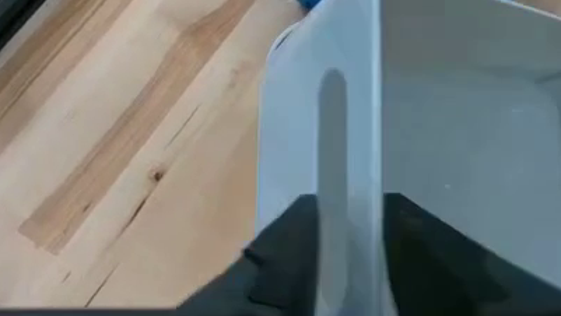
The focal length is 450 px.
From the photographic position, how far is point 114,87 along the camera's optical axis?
27.1cm

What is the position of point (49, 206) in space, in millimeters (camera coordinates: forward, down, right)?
(260, 26, -127)

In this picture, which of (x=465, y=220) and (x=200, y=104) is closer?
(x=465, y=220)

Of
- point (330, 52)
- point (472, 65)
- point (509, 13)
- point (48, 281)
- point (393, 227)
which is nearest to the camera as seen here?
point (393, 227)

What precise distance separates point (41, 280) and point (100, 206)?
48 mm

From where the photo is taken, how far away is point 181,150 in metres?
0.272

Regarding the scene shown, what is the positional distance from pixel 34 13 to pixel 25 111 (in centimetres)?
5.8

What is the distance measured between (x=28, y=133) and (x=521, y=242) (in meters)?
0.271

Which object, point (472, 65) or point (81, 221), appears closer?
point (472, 65)

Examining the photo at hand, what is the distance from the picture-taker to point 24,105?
0.865ft

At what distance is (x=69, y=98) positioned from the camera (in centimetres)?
26.7

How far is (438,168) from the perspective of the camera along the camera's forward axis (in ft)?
0.674

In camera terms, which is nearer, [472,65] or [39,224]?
[472,65]

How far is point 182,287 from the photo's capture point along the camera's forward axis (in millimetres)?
264

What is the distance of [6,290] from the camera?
0.832ft

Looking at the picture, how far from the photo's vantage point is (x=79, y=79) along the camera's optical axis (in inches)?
10.58

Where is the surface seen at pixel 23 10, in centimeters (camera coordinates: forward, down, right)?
(26.5, -8.5, -14.7)

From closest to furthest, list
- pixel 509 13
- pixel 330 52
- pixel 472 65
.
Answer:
pixel 330 52, pixel 509 13, pixel 472 65

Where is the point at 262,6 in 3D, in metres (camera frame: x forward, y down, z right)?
(0.287, -0.097, -0.011)

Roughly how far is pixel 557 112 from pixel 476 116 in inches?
2.29

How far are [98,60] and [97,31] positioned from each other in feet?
0.059

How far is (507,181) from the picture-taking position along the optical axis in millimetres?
221

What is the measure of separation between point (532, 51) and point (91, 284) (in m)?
0.257
